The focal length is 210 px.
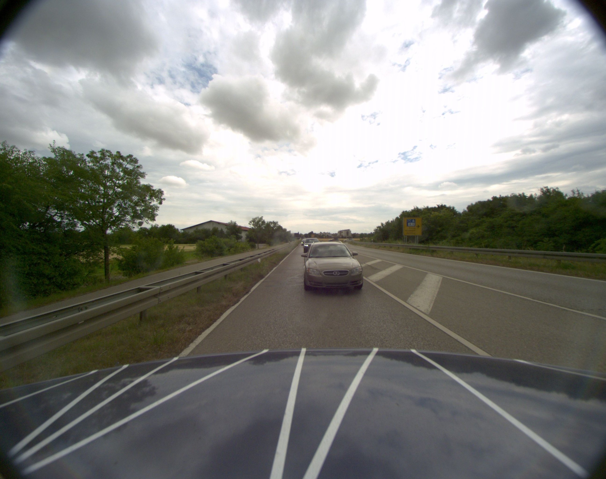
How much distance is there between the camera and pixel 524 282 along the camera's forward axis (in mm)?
7054

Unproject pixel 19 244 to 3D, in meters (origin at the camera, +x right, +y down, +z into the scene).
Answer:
(-7.57, 0.07, 5.66)

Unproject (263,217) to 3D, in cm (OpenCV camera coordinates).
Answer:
(-833, -494, 4338)

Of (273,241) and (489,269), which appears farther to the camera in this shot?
(273,241)

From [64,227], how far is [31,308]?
383cm

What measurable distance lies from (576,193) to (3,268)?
1425 inches

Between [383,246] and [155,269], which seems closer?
[155,269]

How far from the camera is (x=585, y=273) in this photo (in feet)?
24.0

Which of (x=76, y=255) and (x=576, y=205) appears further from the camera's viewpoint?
(x=576, y=205)

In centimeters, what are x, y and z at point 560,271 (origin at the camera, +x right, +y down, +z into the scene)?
(953, 111, 791)

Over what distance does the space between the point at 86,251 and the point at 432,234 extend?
129 feet

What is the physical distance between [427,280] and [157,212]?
1233 cm

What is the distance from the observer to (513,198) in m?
24.8

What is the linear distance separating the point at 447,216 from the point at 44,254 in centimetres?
3775

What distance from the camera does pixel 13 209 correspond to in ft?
19.1

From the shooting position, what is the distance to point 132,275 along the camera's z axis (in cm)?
1228

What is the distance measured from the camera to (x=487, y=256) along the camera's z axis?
11.6m

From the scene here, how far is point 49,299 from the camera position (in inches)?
271

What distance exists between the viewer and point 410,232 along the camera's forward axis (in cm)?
2336

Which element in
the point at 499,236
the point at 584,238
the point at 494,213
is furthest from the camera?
the point at 494,213

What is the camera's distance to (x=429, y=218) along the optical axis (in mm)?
31447

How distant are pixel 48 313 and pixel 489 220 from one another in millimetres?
32716

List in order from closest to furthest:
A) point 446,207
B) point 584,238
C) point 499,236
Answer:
point 584,238 → point 499,236 → point 446,207
